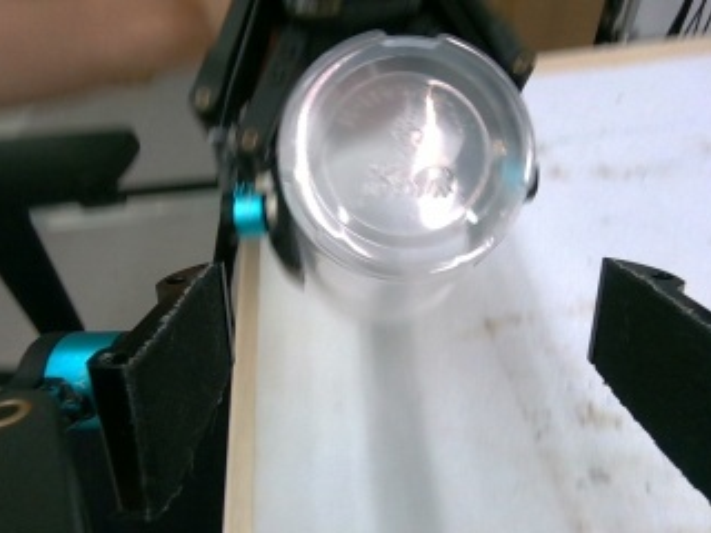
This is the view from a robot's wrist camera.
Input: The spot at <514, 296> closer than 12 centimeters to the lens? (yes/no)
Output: no
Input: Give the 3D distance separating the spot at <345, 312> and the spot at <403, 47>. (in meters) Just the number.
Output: 0.222
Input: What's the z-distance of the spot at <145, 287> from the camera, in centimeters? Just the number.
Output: 111.1
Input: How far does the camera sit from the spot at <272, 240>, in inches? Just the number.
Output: 5.8
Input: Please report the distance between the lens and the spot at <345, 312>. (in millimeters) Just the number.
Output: 307
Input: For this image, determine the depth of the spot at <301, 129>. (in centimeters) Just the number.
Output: 10.2
